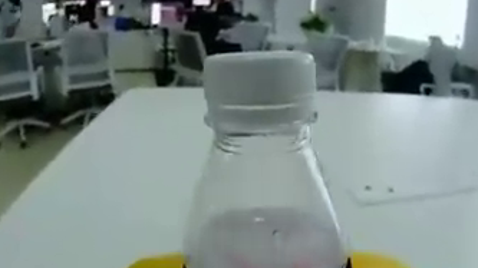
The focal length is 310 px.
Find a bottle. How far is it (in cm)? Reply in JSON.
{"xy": [266, 251], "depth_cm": 7.8}
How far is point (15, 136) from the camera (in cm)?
222.2
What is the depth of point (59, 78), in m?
2.279
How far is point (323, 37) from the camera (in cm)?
222.6
